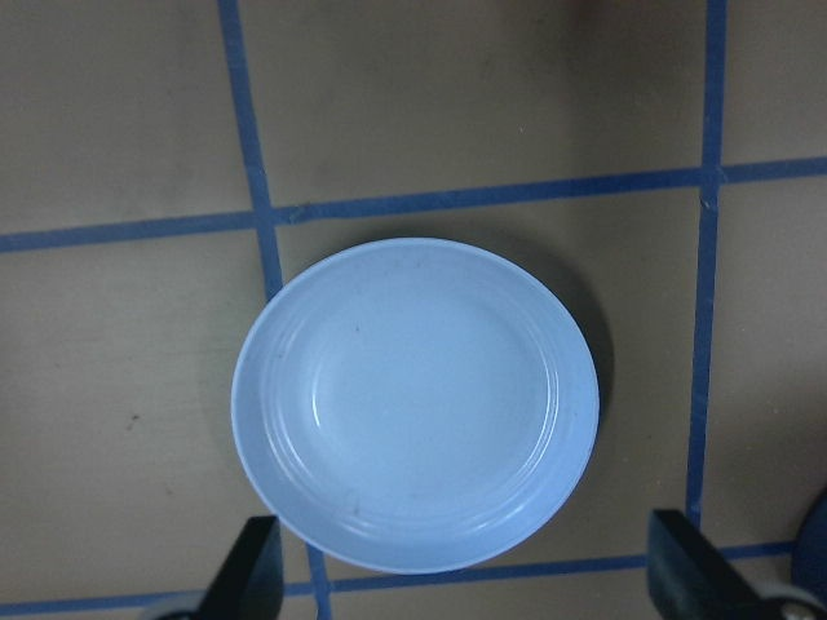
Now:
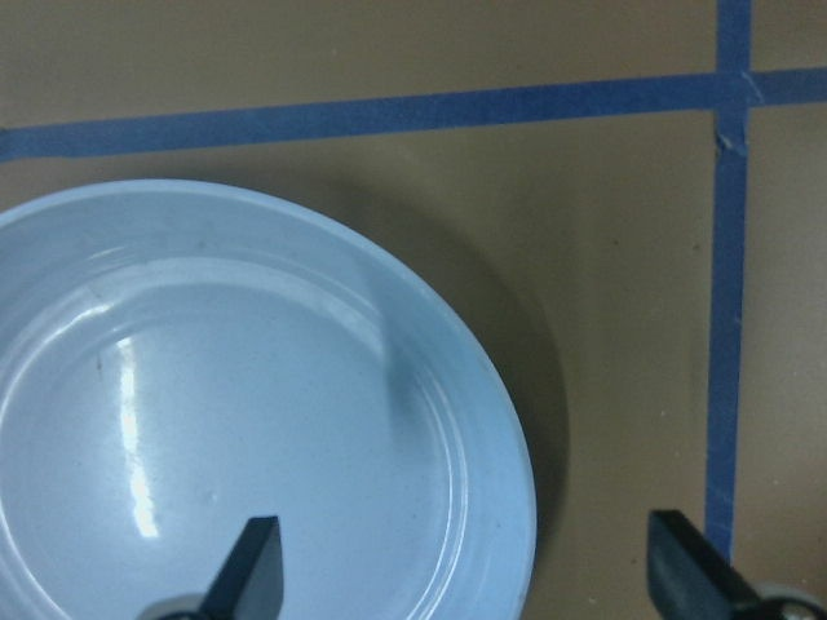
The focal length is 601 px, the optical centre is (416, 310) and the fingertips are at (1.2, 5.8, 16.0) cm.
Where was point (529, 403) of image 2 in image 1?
[595, 348]
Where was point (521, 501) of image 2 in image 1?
[589, 400]
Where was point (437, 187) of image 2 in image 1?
[546, 231]
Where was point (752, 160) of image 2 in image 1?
[721, 214]
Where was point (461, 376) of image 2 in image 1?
[559, 334]
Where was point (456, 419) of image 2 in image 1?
[554, 357]
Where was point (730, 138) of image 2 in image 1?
[709, 202]
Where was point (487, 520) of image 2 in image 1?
[569, 411]
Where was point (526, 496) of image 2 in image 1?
[593, 397]
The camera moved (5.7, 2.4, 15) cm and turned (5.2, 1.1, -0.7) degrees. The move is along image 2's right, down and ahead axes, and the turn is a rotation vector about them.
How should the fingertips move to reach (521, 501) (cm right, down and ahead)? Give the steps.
Match in image 1: (589, 400)
Lens distortion: small
Without the rotation = (589, 400) rotated by (-5.2, -1.1, 0.7) degrees = (578, 458)
Disparity in x = 578 − 521 = 57 px
Pixels from centre = 578 − 416 = 162 px
Depth = (focal length × move right − pixels from centre × move ahead) / disparity = (601 × 5.7 − 162 × 15) / 57 = (3425.7 − 2430) / 57 = 995.7 / 57 = 17.5 cm
Right of the camera = (x − centre x) × depth / focal length = (521 − 416) × 17.5 / 601 = 3.1 cm
Down from the camera = (y − centre y) × depth / focal length = (501 − 310) × 17.5 / 601 = 5.6 cm
Offset = (right, down, depth) − fingertips = (3.1, 5.6, 17.5) − (1.2, 5.8, 16.0) = (1.9, -0.2, 1.5) cm
If I closed now, would that point be between the fingertips? no
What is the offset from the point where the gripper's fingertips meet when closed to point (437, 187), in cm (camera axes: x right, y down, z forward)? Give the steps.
Match in image 1: (546, 231)
Lens distortion: small
Without the rotation = (546, 231) rotated by (-5.2, -1.1, 0.7) degrees = (534, 288)
Disparity in y = 288 − 187 = 101 px
Pixels from centre = 288 − 310 = -22 px
Depth = (focal length × move down − pixels from centre × move ahead) / disparity = (601 × 2.4 − (-22) × 15) / 101 = (1442.4 − (-330)) / 101 = 1772.4 / 101 = 17.5 cm
Right of the camera = (x − centre x) × depth / focal length = (437 − 416) × 17.5 / 601 = 0.6 cm
Down from the camera = (y − centre y) × depth / focal length = (187 − 310) × 17.5 / 601 = -3.6 cm
Offset = (right, down, depth) − fingertips = (0.6, -3.6, 17.5) − (1.2, 5.8, 16.0) = (-0.6, -9.4, 1.5) cm
If I closed now, would that point be between the fingertips? no
